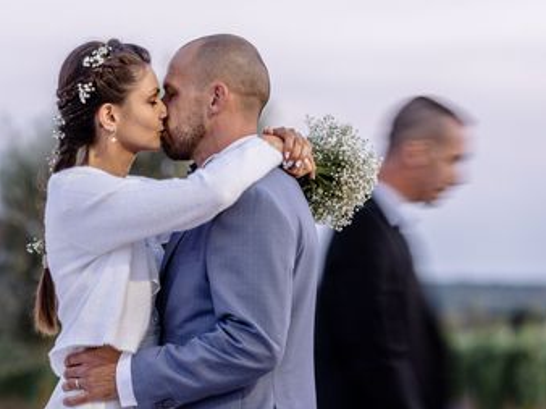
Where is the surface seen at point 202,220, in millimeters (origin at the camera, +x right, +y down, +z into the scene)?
(-181, 42, 4251)

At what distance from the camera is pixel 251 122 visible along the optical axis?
4623 mm

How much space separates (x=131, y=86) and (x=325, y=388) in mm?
1291

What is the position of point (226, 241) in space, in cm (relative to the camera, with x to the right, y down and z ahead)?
(-12, 10, 432)

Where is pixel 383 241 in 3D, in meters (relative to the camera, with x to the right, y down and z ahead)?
(0.34, 0.12, 5.14)

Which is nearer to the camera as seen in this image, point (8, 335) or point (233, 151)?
point (233, 151)

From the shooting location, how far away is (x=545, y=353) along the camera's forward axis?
2181 cm

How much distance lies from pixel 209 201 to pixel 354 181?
2.30 feet

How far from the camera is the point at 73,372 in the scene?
14.4 feet

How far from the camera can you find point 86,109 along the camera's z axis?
176 inches

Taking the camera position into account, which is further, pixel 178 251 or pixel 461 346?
pixel 461 346

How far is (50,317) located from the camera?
474 centimetres

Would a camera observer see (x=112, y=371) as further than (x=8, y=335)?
No

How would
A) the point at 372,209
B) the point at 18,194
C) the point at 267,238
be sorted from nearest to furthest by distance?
the point at 267,238 < the point at 372,209 < the point at 18,194

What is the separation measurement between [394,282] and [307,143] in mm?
730

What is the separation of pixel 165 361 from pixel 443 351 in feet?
4.34

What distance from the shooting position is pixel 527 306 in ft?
76.2

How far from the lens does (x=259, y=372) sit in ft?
14.1

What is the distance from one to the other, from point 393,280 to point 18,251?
47.5 feet

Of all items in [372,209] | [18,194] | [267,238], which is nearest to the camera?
[267,238]

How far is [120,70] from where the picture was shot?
4466mm

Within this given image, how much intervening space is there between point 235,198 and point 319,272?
691mm

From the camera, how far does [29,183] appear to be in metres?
19.3
